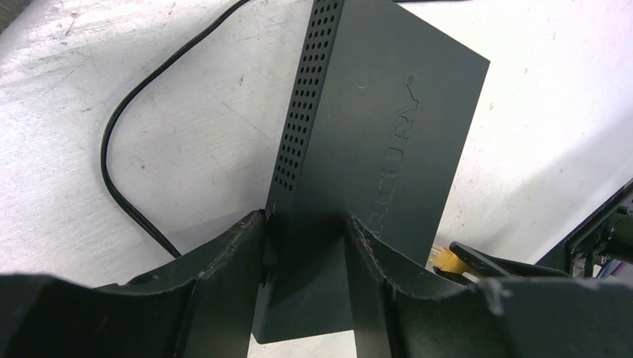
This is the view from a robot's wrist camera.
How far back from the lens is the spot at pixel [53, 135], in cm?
10.8 cm
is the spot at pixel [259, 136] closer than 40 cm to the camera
yep
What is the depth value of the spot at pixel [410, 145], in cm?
15.8 cm
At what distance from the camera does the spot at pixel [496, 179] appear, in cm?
25.2 cm
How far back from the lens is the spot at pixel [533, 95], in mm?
247 mm
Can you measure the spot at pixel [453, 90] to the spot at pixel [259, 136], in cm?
9.9 cm
